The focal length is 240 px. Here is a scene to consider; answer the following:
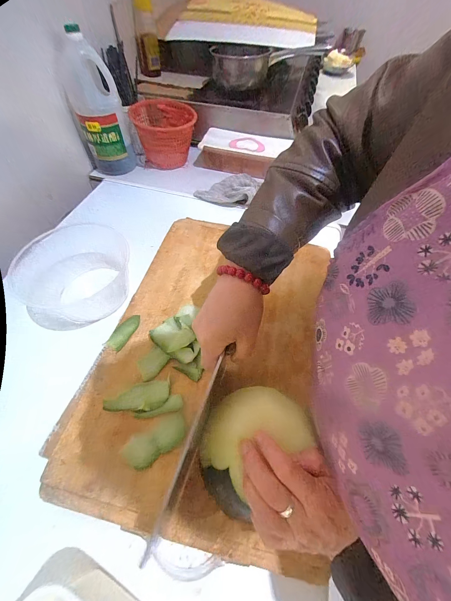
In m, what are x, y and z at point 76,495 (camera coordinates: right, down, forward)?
(-0.166, 0.217, 0.261)

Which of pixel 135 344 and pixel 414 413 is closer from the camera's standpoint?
pixel 414 413

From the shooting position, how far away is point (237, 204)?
1.979ft

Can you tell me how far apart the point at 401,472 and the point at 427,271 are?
0.12 m

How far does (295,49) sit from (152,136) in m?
0.52

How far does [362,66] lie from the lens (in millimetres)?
1435

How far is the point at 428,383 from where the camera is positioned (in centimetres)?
12.4

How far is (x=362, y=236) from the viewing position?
0.595 feet

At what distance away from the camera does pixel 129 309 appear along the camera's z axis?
0.39 metres

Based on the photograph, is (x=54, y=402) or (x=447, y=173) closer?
(x=447, y=173)

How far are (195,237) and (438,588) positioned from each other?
0.49 meters

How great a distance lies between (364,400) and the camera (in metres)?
0.16

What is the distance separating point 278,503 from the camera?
0.20m

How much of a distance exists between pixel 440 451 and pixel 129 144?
2.935ft

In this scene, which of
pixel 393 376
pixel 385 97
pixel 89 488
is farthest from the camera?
pixel 89 488

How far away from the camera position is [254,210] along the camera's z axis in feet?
0.85

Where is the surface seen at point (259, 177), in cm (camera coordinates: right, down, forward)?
(10.4, -37.9, 72.9)

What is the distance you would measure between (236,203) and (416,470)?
0.59 meters

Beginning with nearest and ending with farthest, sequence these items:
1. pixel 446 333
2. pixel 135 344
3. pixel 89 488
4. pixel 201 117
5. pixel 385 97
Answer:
pixel 446 333 < pixel 385 97 < pixel 89 488 < pixel 135 344 < pixel 201 117

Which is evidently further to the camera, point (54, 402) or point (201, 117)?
point (201, 117)

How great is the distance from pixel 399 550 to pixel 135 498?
249mm

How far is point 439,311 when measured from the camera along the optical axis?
5.23 inches

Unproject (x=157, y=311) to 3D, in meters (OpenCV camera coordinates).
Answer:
(-0.113, 0.018, 0.391)
